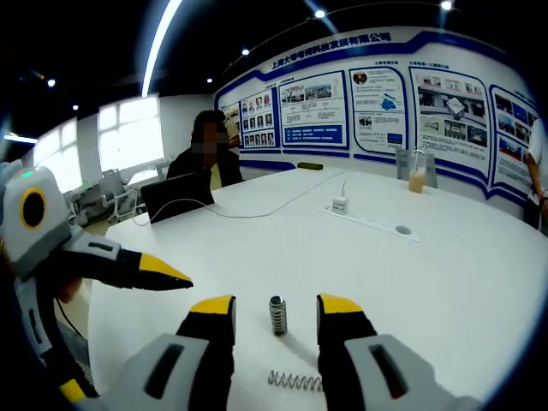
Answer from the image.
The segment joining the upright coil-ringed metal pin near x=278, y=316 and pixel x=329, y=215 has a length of 32.9 cm.
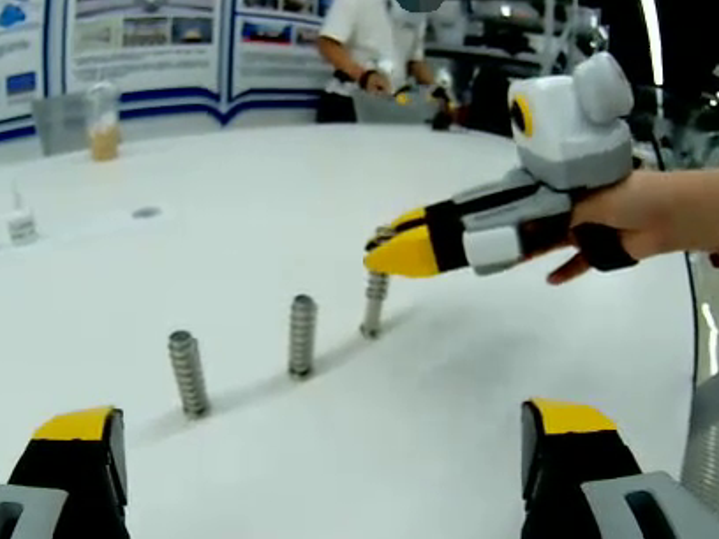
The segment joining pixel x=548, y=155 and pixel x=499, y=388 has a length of 15.5 cm.
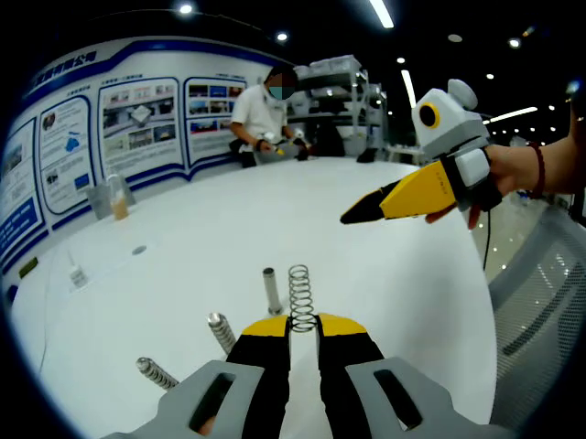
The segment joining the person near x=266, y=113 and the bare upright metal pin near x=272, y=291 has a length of 144.6 cm.
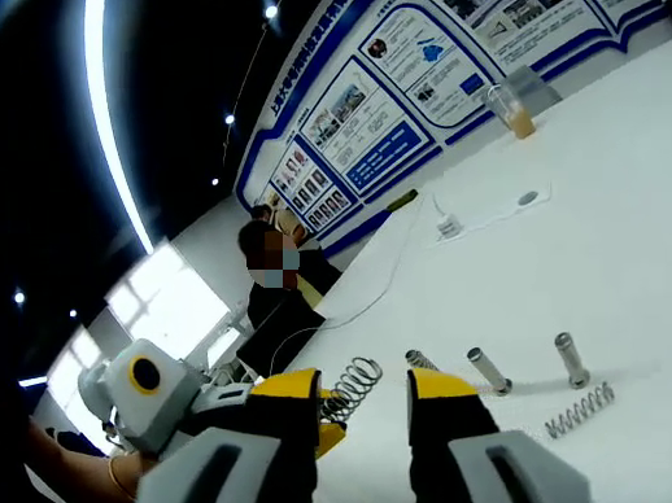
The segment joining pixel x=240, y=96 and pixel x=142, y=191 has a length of 189.8 cm.
